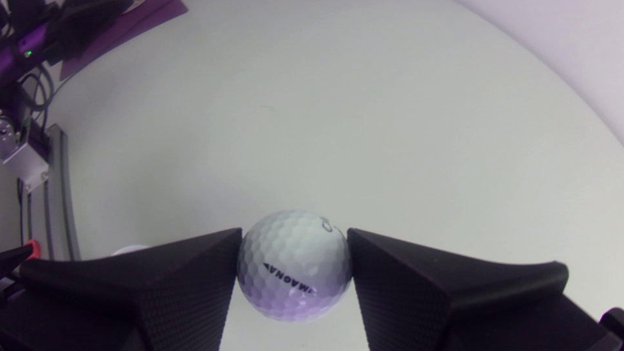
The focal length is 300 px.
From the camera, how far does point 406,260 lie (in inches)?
3.12

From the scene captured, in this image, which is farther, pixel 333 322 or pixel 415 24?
pixel 415 24

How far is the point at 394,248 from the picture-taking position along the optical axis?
9.3 cm

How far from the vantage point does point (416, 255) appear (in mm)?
85

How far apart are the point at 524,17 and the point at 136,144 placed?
0.77 m

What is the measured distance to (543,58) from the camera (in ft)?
1.51

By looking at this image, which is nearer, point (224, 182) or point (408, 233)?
point (408, 233)

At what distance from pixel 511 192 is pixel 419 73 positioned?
0.740ft

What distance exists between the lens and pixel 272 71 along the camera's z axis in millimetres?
429

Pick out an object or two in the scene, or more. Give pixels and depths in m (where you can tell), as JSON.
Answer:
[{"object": "dark mat", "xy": [122, 19]}, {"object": "white golf ball", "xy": [293, 263], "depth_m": 0.116}]

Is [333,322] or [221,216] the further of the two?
[221,216]

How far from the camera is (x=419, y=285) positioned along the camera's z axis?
6.9cm

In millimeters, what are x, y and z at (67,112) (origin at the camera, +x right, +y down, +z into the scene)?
(-461, -111, 410)

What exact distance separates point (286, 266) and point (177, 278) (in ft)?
0.17

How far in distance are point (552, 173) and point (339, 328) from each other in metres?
0.36

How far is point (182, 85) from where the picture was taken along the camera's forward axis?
0.42m

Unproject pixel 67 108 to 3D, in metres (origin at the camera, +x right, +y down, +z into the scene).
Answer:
(-0.466, -0.121, 0.416)

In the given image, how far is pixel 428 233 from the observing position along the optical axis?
0.965 feet
